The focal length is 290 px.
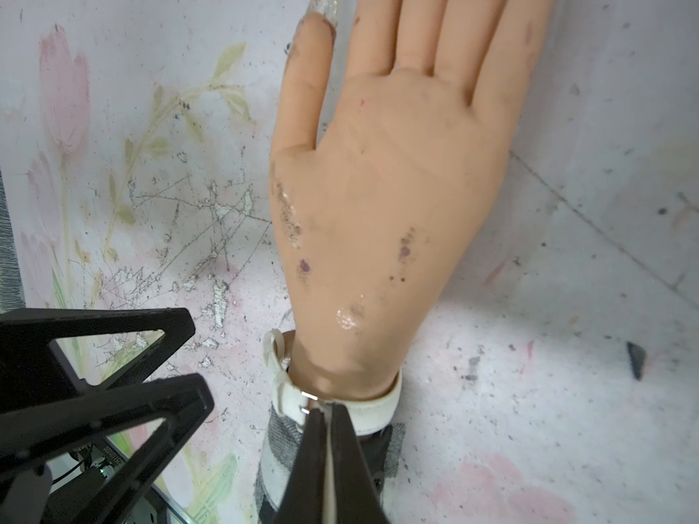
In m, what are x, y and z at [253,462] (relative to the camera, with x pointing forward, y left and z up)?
(0.219, 0.073, -0.141)

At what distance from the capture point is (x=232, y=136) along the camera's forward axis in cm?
17.2

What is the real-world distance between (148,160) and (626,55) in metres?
0.27

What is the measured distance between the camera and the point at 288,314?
0.18 metres

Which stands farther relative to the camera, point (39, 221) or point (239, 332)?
point (39, 221)

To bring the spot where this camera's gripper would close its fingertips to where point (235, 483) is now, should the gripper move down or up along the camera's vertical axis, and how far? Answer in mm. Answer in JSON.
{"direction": "down", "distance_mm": 120}

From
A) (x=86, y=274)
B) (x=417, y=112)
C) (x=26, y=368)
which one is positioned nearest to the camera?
(x=417, y=112)

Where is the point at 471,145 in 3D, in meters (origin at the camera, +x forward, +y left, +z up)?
(0.092, -0.036, 0.033)

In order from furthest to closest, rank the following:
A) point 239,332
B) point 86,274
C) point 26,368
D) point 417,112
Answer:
point 86,274
point 239,332
point 26,368
point 417,112

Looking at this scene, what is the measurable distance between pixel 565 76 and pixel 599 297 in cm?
7.1

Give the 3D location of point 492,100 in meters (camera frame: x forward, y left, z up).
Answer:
(0.092, -0.043, 0.045)

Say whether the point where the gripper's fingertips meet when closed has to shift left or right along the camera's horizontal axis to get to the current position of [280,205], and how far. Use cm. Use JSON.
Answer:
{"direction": "left", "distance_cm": 1.8}

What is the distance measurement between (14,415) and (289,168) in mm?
107

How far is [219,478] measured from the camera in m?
0.24

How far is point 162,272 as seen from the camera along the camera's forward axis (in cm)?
23.1

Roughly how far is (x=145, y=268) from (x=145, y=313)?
125mm

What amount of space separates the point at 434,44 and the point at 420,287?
7.5 centimetres

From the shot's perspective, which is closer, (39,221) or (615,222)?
(615,222)

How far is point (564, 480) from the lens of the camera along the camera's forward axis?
5.01 inches

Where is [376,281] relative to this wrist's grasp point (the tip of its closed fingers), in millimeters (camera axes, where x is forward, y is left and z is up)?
(5, -17, 43)

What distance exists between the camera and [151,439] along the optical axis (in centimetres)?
9.7

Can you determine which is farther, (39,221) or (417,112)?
(39,221)

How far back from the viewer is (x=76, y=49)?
23.4cm

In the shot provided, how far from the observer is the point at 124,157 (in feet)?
0.75

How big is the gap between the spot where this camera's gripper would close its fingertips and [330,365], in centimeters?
2.0

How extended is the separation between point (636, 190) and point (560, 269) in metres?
0.03

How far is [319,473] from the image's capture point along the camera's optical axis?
0.07 metres
